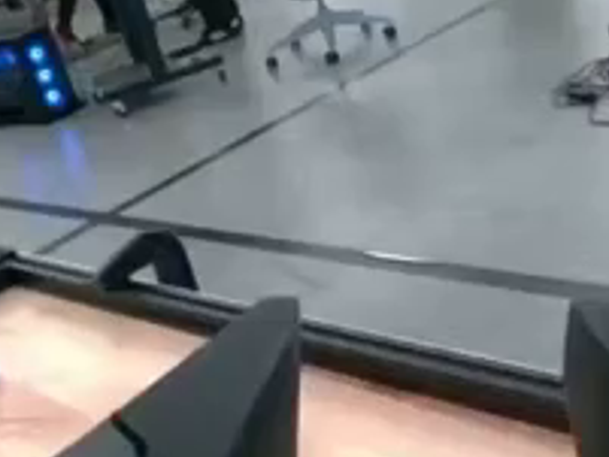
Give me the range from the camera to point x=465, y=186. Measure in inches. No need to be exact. About 121 in from the camera.
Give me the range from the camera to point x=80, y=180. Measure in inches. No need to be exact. About 160 in from the camera.
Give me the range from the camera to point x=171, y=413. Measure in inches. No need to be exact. About 3 in from the camera.
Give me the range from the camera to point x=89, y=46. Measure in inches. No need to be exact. About 209 in from the camera.
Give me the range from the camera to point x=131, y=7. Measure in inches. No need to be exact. About 187 in from the camera.
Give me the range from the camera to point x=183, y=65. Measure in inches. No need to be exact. About 197 in from the camera.
